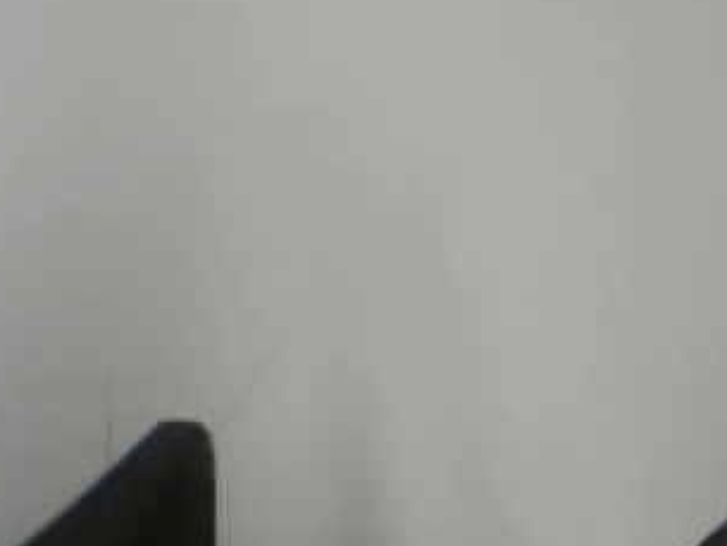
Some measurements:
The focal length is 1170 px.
Question: How far off is the spot at pixel x=623, y=382 from whoever took this picture? I need it in cm.
Answer: About 35.2 centimetres from the camera.

Question: Which is further into the scene, the spot at pixel x=637, y=370 or the spot at pixel x=213, y=3?
Answer: The spot at pixel x=213, y=3, it's more distant.

Question: If you measured straight from the spot at pixel x=518, y=518 to the spot at pixel x=77, y=313 with a ruler, what would you get? I need it in cm.
Answer: I get 14.4 centimetres.

Question: Please report the distance between the lens and the spot at pixel x=303, y=5. I need it in cm.
Answer: Roughly 41.7 centimetres.

Question: Say whether the spot at pixel x=234, y=146 sits closer to the lens than the spot at pixel x=518, y=518 does.
Answer: no

